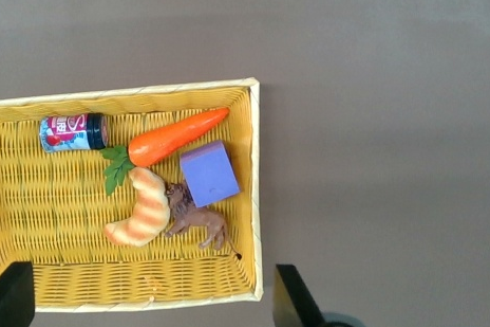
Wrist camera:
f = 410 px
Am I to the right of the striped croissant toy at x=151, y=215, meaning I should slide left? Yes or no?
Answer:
Yes
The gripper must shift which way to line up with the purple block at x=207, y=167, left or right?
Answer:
Right
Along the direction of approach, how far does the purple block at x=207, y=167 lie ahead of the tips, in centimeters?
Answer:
34.1 cm
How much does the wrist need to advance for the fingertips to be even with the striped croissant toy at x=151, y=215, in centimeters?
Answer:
37.3 cm
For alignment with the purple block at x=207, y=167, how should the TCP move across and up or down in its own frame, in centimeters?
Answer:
Right: 4.2 cm, down: 3.3 cm
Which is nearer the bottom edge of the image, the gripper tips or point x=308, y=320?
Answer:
Point x=308, y=320
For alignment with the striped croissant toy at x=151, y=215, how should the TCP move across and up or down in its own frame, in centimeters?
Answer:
Left: 3.1 cm, down: 10.5 cm
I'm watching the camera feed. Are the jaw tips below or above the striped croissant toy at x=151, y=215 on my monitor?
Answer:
Below
